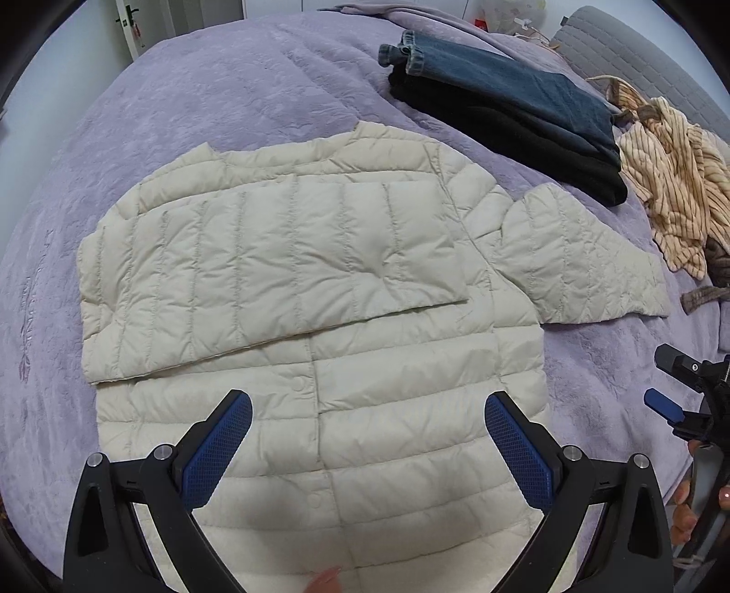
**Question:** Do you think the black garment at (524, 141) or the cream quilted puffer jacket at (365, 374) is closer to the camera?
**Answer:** cream quilted puffer jacket

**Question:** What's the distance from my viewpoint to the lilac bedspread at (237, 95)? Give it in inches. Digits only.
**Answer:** 12.5

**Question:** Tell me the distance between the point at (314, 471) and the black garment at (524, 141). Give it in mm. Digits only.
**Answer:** 452

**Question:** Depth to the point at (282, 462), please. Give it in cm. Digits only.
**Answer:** 15.6

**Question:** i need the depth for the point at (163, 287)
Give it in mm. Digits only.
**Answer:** 188

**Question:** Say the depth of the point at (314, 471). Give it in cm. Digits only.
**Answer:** 15.6

